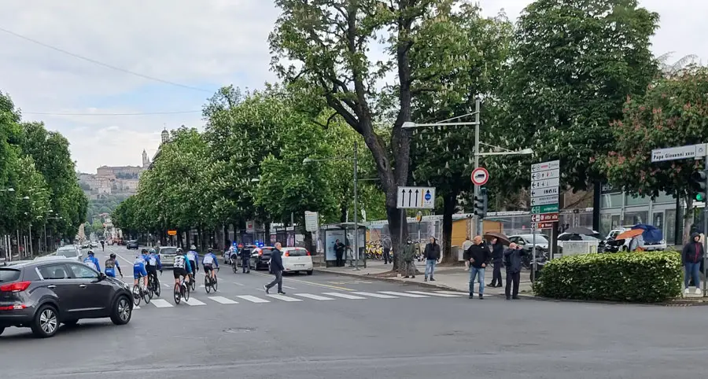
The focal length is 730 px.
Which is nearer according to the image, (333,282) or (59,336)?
(59,336)

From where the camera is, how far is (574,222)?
165ft

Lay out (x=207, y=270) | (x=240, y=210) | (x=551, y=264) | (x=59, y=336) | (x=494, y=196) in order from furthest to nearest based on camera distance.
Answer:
(x=240, y=210) > (x=494, y=196) > (x=207, y=270) > (x=551, y=264) > (x=59, y=336)

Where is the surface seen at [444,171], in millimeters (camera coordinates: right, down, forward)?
(4490, -882, 36469)

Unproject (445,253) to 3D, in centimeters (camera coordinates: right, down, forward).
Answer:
(518, 362, 4131)

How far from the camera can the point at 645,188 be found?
92.9ft

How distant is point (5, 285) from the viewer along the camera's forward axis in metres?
13.8

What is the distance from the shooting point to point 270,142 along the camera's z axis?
55406 millimetres

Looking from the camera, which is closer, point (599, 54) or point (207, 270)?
point (207, 270)

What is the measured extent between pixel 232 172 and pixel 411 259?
27757mm

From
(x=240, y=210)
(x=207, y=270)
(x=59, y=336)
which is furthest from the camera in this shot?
(x=240, y=210)

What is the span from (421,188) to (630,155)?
8499mm

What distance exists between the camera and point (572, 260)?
68.0 feet

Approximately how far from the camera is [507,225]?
48938 millimetres

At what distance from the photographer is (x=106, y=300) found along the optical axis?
1580 centimetres

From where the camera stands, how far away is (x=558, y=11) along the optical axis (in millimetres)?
32875

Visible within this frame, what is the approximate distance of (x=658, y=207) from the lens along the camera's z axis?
136 ft

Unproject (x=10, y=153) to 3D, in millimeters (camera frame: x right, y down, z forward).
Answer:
(-27209, -2836, 57969)

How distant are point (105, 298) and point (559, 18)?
24224 millimetres

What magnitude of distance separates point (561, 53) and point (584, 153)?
4643 mm

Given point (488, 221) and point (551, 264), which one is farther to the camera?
point (488, 221)

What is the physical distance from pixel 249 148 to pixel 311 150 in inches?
362

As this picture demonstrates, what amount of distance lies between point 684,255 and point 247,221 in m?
55.3
